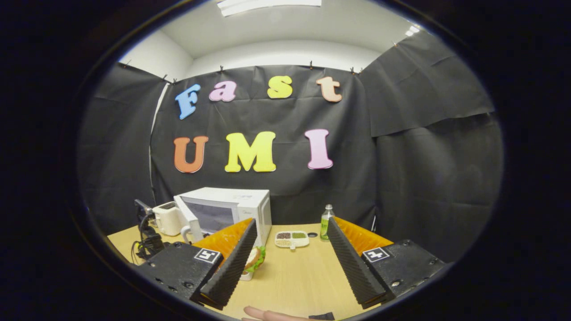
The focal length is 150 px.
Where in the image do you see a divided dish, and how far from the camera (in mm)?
(292, 238), 619 mm

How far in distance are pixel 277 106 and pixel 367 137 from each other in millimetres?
707

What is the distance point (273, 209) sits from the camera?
90.6 cm

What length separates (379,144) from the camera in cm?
81.8

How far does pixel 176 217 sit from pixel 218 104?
94.4 centimetres

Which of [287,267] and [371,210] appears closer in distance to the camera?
[287,267]

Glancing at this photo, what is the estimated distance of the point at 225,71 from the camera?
93.9 cm

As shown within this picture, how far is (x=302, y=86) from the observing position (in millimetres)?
974

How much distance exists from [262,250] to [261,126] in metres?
0.870

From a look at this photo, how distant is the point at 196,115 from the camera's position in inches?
35.18

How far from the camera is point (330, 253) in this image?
1.521ft

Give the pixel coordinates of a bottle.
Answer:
(325, 222)

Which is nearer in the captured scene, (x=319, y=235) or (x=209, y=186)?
(x=319, y=235)

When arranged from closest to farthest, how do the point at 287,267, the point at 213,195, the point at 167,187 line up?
the point at 287,267 → the point at 213,195 → the point at 167,187

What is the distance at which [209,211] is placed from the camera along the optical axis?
670mm

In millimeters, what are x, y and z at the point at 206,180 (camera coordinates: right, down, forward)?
(-588, 146, 914)

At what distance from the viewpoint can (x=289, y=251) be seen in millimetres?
503

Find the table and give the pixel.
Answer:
[294, 281]

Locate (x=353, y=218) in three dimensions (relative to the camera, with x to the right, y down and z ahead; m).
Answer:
(0.476, 0.445, 0.865)

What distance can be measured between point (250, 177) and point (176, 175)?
59.2cm
